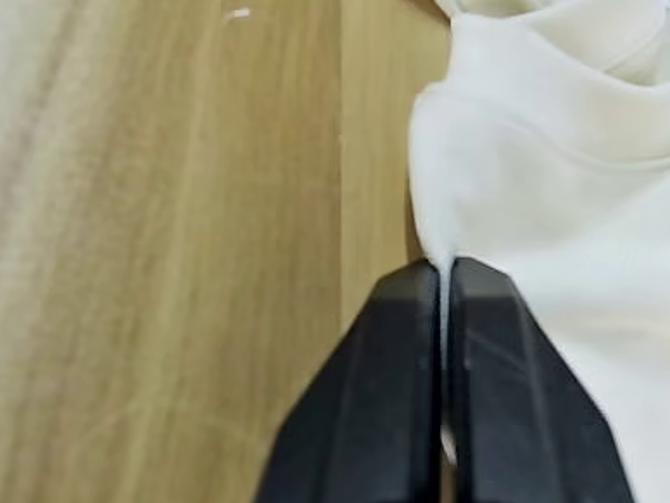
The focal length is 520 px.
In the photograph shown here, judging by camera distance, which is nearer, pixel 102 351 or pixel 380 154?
pixel 102 351

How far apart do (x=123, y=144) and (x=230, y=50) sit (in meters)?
0.035

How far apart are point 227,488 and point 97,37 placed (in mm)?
84

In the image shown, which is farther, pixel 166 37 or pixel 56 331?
pixel 166 37

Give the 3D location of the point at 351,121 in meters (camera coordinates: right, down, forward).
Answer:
(0.004, -0.030, 0.120)

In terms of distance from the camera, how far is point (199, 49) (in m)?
0.114

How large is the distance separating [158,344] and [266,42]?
73 millimetres

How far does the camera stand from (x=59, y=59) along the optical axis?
0.324 ft

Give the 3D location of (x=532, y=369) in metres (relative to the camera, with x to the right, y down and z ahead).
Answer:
(0.024, 0.015, 0.063)

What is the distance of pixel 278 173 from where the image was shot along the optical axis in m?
0.109

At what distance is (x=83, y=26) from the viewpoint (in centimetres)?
10.4

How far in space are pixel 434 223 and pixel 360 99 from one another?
0.038 m

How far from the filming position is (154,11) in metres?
0.113

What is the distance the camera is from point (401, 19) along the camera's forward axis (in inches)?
5.65

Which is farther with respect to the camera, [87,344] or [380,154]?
[380,154]

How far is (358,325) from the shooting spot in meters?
0.080

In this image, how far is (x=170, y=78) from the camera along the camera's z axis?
10.8 centimetres

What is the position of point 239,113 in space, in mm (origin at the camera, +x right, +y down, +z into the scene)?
(-20, -29, 111)

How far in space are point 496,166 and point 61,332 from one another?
86 millimetres

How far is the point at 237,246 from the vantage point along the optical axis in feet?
0.324
